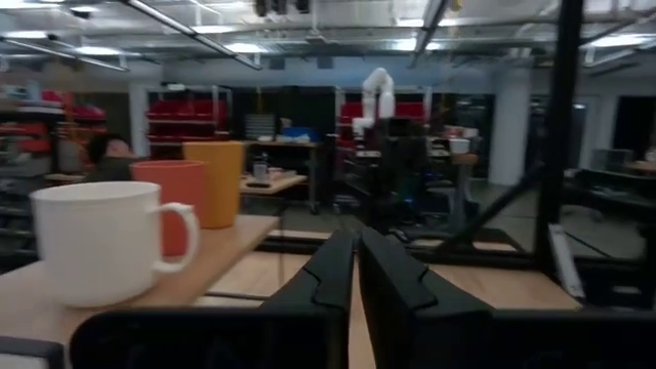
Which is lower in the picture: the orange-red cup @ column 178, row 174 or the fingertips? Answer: the fingertips
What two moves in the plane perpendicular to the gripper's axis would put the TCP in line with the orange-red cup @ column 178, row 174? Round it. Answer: 18 cm left, then 6 cm down
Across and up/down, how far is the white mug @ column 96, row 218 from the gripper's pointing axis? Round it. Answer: 18 cm left, then 5 cm down
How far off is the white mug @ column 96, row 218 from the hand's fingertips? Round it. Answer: around 22 cm
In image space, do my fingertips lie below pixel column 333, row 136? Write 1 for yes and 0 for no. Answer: 1
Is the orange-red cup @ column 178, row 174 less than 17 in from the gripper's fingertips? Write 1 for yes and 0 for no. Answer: 1
